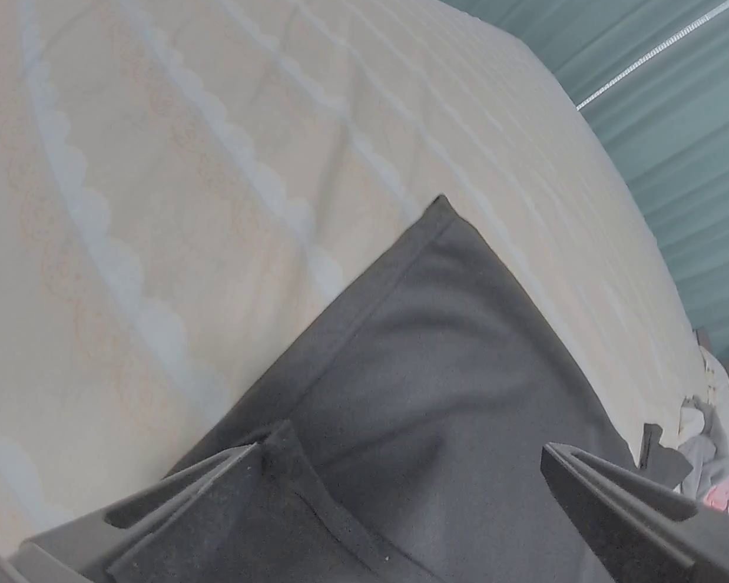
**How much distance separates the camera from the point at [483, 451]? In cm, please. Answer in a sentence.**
From the lens, the point at [483, 451] is about 14.6cm away.

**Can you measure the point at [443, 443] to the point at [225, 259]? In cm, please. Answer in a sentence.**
The estimated distance from the point at [225, 259] to the point at [443, 443] is 13.1cm.

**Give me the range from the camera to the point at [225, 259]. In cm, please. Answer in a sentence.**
The point at [225, 259] appears at a camera distance of 12.4cm.

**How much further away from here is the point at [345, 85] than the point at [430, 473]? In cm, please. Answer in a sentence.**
The distance from the camera to the point at [345, 85] exceeds that to the point at [430, 473] by 7.9cm.

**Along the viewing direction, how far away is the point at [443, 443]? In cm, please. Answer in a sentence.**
Seen from the camera, the point at [443, 443] lies at a depth of 13.6cm.

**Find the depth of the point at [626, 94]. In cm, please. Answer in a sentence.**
The z-distance from the camera to the point at [626, 94] is 86.2cm.

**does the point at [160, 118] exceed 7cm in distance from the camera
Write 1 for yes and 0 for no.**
1

